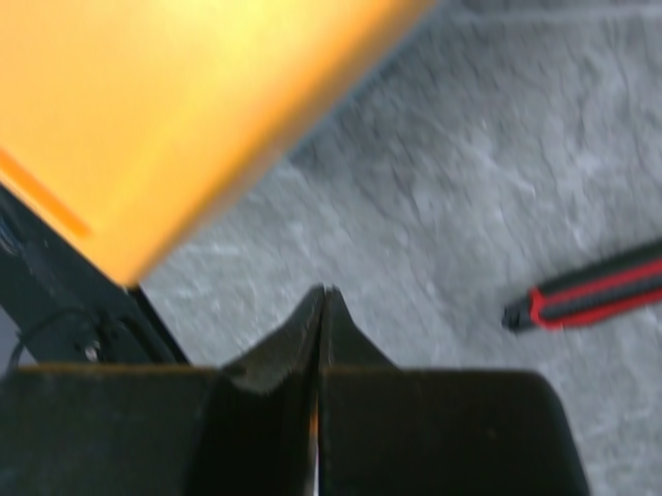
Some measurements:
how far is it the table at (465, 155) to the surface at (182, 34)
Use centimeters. 17.1
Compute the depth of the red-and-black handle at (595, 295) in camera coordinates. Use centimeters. 22.2
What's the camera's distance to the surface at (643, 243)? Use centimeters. 21.9
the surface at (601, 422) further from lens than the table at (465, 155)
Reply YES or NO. YES
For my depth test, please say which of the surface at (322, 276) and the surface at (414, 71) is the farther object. surface at (322, 276)
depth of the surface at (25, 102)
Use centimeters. 9.0
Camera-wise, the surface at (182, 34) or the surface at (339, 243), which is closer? surface at (182, 34)
